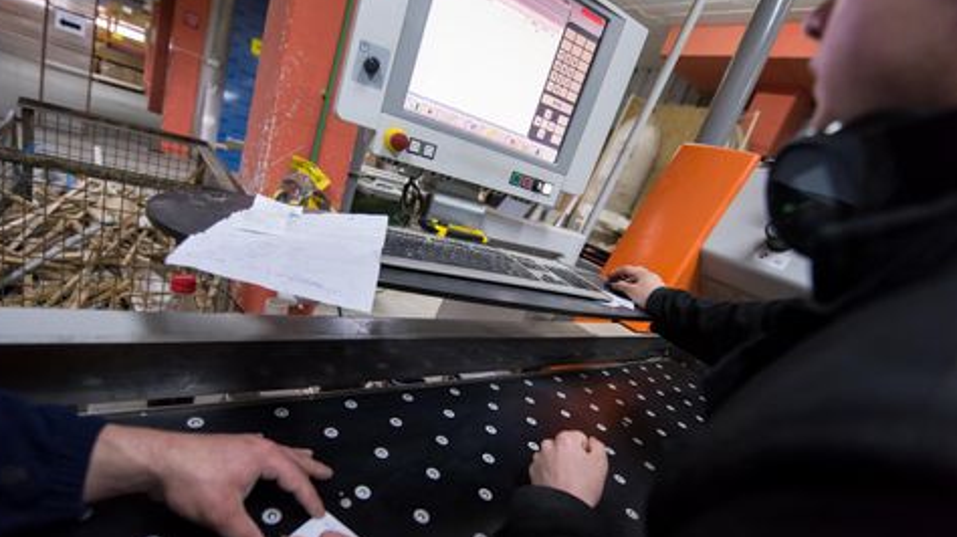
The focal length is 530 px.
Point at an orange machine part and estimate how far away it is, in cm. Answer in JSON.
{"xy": [683, 212], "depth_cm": 148.0}
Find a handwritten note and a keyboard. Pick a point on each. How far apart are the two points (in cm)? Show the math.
Handwritten note: pixel (293, 253), depth ≈ 76.5 cm
Keyboard: pixel (485, 265), depth ≈ 99.3 cm
Offset in the image plane ≈ 29.7 cm
Depth offset = 99.3 - 76.5 = 22.8 cm
Straight-line distance = √(offset in the image plane² + depth offset²) = √(29.7² + 22.8²) = 37.4 cm
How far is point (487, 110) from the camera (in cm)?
126.2
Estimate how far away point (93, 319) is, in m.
0.683
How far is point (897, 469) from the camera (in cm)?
36.7
